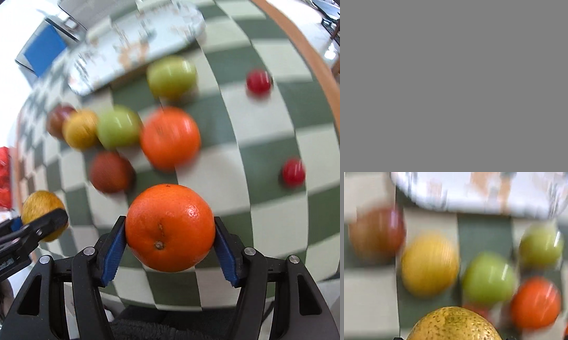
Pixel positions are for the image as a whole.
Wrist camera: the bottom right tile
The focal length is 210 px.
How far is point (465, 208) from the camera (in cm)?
26.6
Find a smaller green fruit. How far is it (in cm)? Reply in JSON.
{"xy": [541, 245], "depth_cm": 23.3}
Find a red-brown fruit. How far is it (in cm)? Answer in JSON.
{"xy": [377, 233], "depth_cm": 19.3}
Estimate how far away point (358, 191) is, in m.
0.24
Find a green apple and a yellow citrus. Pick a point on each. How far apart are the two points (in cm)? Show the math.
Green apple: pixel (488, 278), depth ≈ 21.5 cm
Yellow citrus: pixel (430, 262), depth ≈ 19.9 cm
Gap in the image plane ≈ 5.9 cm
Depth gap = 21.5 - 19.9 = 1.6 cm
Straight-line distance = sqrt(gap in the image plane^2 + depth gap^2) = sqrt(5.9^2 + 1.6^2) = 6.1 cm
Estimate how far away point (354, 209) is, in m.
0.24
